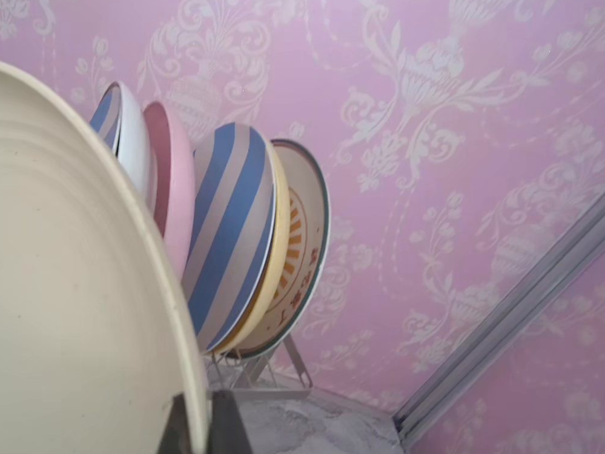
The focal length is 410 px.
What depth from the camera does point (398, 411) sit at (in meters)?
0.928

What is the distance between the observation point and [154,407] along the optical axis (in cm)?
11.5

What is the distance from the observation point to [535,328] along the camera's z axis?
0.784 metres

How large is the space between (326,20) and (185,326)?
51.9 cm

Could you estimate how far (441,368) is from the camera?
2.866 feet

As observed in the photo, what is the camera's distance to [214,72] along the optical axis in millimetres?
531

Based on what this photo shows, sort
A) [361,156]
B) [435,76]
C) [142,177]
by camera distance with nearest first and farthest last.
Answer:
[142,177] → [435,76] → [361,156]

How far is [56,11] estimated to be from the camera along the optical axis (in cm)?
45.3

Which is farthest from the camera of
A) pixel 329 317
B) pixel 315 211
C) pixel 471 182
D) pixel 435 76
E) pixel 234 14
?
pixel 329 317

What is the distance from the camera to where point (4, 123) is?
10.8cm

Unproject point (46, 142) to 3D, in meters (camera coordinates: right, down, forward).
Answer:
(-0.077, -0.024, 0.108)

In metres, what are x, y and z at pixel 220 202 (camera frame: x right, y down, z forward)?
(-0.076, -0.021, 0.366)

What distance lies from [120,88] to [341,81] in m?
0.366

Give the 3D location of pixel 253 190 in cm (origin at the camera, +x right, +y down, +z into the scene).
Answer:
(-4.2, -2.9, 33.4)

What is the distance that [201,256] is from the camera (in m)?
0.364

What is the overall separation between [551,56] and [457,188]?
7.52 inches

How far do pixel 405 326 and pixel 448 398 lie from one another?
0.164 m

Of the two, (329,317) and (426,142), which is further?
(329,317)

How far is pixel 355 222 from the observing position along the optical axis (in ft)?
2.255

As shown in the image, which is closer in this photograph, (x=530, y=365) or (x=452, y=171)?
(x=452, y=171)

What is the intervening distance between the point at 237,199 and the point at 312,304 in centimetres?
44.5

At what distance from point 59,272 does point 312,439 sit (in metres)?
0.715
